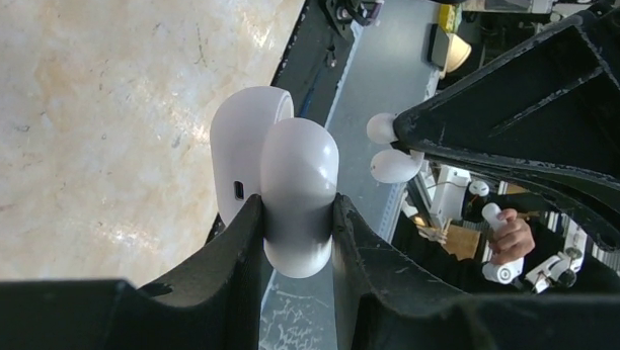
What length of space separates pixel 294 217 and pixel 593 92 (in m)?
0.132

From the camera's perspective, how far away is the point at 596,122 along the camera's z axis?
0.177 meters

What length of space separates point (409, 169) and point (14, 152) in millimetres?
183

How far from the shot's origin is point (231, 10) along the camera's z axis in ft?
1.051

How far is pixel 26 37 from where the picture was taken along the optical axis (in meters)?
0.196

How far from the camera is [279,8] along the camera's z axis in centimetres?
37.5

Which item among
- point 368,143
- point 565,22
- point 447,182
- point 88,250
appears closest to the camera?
point 565,22

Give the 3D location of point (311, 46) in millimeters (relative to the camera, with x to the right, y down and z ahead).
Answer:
(1, -131, 436)

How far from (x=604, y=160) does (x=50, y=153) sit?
254 mm

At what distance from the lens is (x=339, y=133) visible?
21.44 inches

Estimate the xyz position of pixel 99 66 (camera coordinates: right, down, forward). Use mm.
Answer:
(-116, -60, 234)

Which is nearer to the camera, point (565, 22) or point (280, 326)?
point (565, 22)

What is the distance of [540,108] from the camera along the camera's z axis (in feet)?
0.577

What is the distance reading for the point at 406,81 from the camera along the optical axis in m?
0.759

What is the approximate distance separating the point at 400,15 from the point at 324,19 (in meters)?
0.263

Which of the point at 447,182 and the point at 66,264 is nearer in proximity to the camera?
the point at 66,264

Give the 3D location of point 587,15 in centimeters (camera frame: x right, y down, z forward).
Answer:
(10.9, -6.3, 16.9)

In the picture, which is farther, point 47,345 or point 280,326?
point 280,326

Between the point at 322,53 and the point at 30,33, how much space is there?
0.305 m

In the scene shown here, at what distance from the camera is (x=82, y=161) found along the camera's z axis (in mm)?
238

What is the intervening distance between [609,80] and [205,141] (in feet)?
0.825

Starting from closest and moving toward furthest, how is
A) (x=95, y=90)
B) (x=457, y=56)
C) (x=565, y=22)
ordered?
1. (x=565, y=22)
2. (x=95, y=90)
3. (x=457, y=56)

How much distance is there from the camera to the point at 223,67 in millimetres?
327
